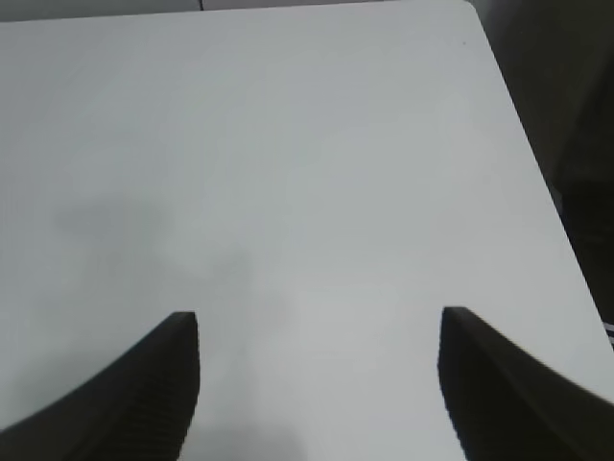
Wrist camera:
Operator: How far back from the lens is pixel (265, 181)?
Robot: 45.5 cm
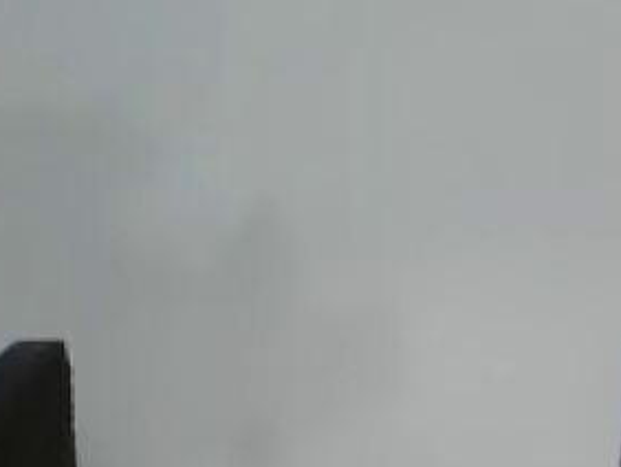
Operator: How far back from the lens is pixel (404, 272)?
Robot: 41.1 cm
